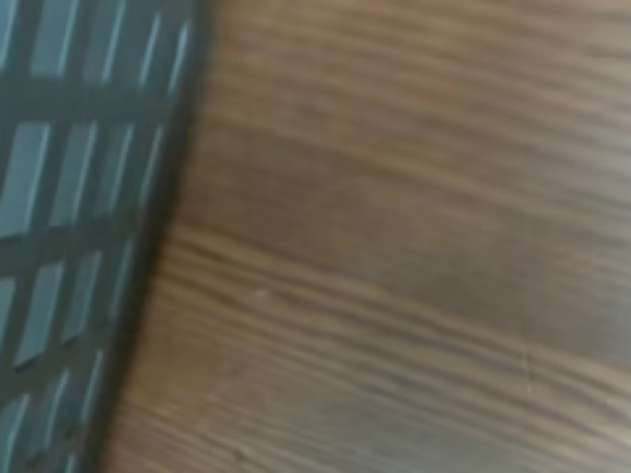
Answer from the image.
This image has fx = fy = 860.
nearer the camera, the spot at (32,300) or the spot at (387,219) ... the spot at (32,300)
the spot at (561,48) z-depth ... 27cm
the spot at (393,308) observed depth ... 29cm
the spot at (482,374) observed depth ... 28cm
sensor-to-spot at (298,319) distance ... 30cm
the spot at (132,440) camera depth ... 32cm
